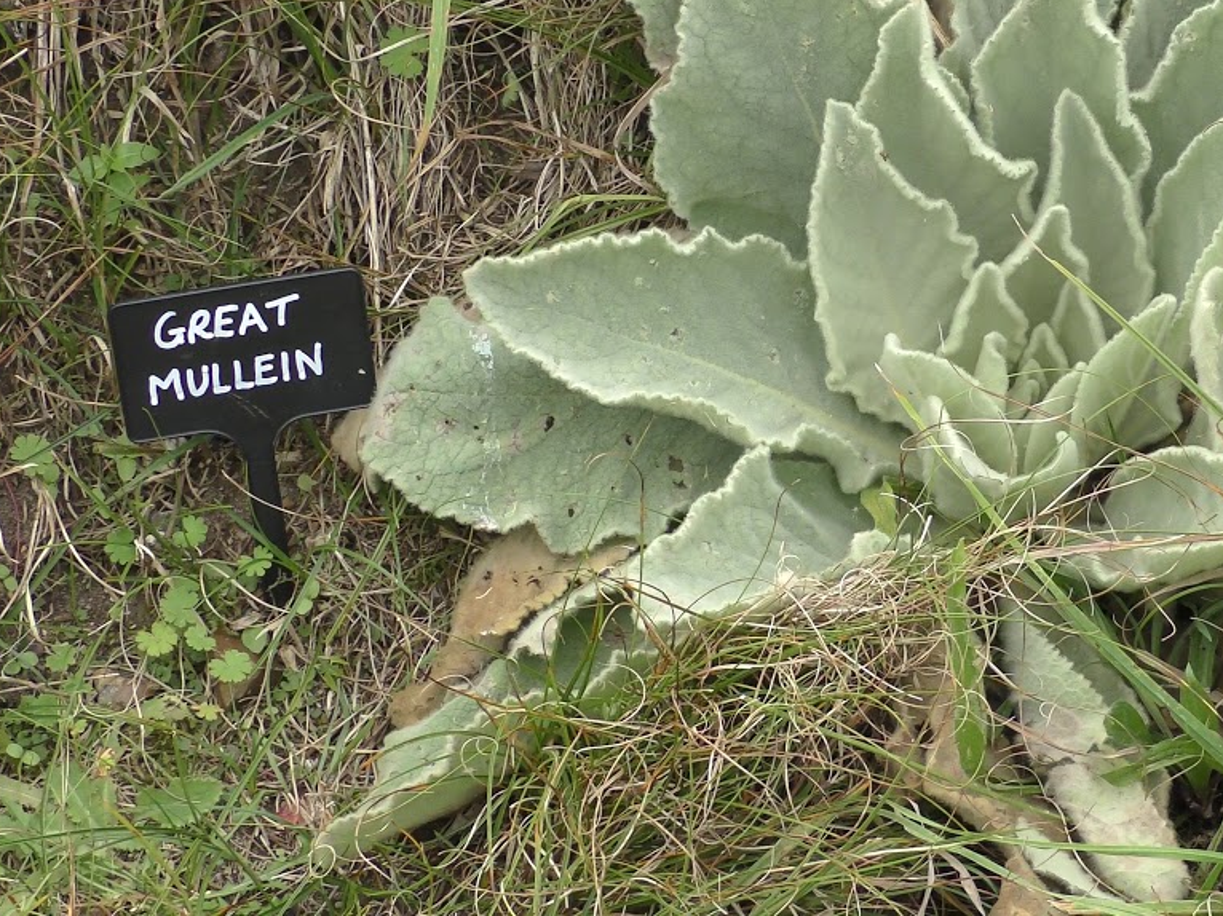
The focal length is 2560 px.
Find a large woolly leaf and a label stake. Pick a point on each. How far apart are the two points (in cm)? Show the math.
Large woolly leaf: pixel (685, 340), depth ≈ 98.7 cm
Label stake: pixel (245, 372), depth ≈ 100.4 cm
Gap in the image plane ≈ 17.5 cm
Depth gap = 100.4 - 98.7 = 1.7 cm
Total distance = sqrt(gap in the image plane^2 + depth gap^2) = sqrt(17.5^2 + 1.7^2) = 17.6 cm
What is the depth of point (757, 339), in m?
1.000
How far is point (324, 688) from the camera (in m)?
1.010
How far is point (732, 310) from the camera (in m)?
0.997
